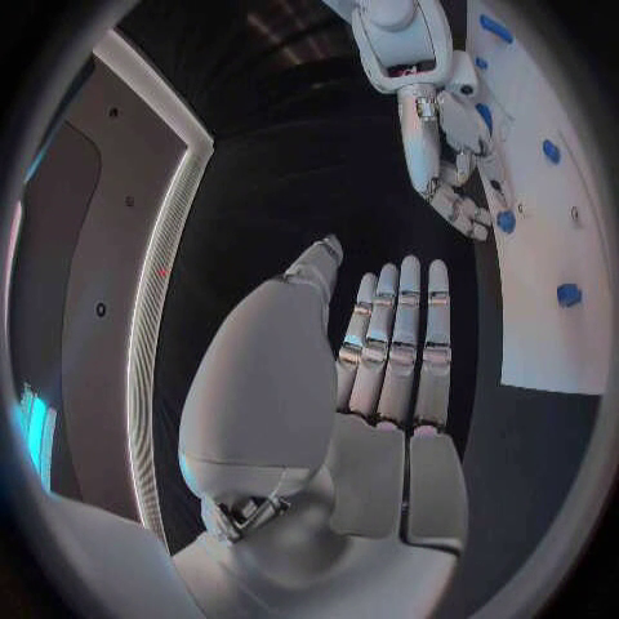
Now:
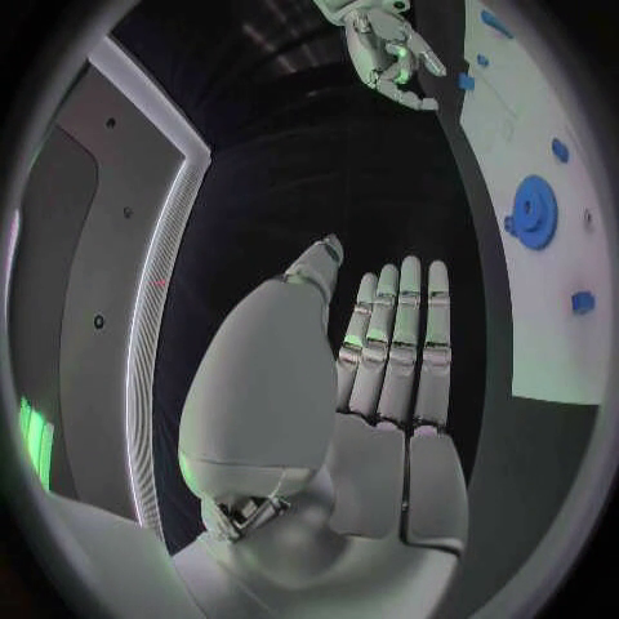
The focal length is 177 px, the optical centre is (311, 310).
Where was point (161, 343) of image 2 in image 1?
[163, 332]
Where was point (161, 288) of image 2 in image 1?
[163, 277]
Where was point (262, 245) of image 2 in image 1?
[263, 236]
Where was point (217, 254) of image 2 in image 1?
[219, 244]
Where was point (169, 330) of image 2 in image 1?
[170, 318]
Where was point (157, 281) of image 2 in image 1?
[159, 270]
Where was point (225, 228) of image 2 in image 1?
[227, 219]
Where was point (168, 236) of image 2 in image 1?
[170, 225]
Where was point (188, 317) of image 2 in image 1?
[190, 306]
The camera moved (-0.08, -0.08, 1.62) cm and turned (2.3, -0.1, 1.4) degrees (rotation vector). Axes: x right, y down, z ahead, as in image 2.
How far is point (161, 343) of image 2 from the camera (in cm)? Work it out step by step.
In image 1: (163, 332)
Lens distortion: too large to triangulate
Depth ≈ 85.9 cm
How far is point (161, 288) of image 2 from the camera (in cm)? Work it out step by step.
In image 1: (163, 277)
Lens distortion: too large to triangulate
Depth ≈ 93.2 cm
